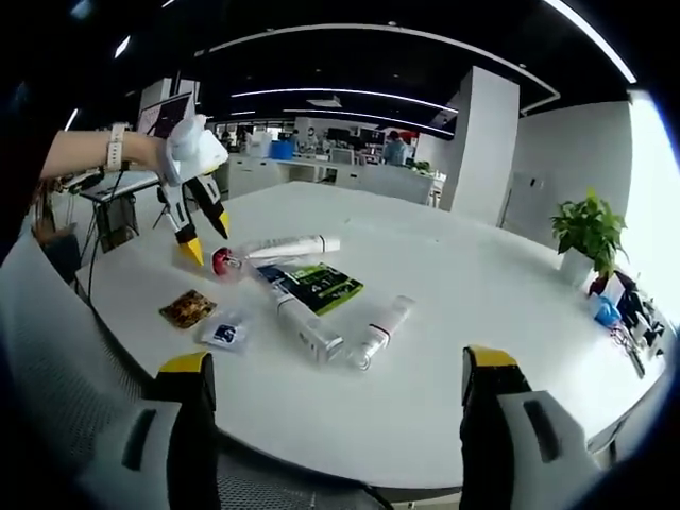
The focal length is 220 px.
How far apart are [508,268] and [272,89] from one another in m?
5.399

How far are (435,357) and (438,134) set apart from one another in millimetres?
5968

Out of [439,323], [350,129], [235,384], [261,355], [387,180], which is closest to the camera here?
[235,384]

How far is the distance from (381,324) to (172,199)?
0.980ft

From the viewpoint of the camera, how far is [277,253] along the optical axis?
1.282ft

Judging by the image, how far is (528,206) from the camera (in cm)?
203.2

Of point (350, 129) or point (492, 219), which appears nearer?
point (492, 219)

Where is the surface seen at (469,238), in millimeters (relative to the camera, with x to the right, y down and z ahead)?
(455, -55, 686)

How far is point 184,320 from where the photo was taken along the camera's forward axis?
0.721 feet

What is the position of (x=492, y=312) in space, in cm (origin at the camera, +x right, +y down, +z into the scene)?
(26.9, 10.3, 31.6)

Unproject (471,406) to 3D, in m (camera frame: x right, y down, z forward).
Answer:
(0.051, 0.059, 0.060)

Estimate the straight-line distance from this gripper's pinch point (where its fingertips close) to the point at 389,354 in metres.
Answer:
0.128

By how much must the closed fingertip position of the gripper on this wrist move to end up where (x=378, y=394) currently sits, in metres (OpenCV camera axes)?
(0.027, 0.079, 0.055)

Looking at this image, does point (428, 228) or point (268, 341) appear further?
point (428, 228)

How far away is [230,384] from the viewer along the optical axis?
16.7cm

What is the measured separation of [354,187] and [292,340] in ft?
7.251

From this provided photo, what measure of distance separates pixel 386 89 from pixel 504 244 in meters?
4.358

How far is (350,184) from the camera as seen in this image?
231.8 cm

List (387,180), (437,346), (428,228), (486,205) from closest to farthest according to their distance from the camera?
(437,346)
(428,228)
(387,180)
(486,205)

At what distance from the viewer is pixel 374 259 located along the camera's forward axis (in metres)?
0.443

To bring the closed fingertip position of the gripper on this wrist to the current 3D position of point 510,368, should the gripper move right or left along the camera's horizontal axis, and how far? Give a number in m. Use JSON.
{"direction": "right", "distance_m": 0.063}

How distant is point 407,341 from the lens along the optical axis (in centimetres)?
25.1

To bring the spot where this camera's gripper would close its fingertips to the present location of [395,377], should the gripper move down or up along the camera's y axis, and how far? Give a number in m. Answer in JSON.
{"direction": "down", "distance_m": 0.073}

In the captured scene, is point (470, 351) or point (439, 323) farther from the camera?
point (439, 323)

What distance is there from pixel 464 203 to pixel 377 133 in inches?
119.00

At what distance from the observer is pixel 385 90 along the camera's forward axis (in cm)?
363.0

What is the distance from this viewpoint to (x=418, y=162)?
495.7 cm
